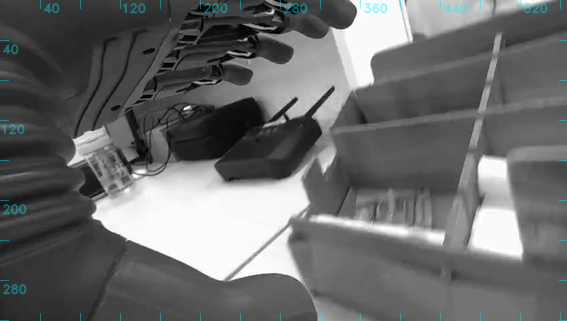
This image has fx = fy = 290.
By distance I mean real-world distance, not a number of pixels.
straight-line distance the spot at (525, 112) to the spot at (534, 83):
4.9 centimetres
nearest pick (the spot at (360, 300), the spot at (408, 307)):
The spot at (408, 307)
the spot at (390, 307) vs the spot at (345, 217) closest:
The spot at (390, 307)
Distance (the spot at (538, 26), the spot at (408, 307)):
18.8 centimetres
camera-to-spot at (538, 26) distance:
18.0 centimetres
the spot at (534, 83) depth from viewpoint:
17.3 centimetres
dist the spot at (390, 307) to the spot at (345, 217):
7.5 centimetres
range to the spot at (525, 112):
14.3 centimetres
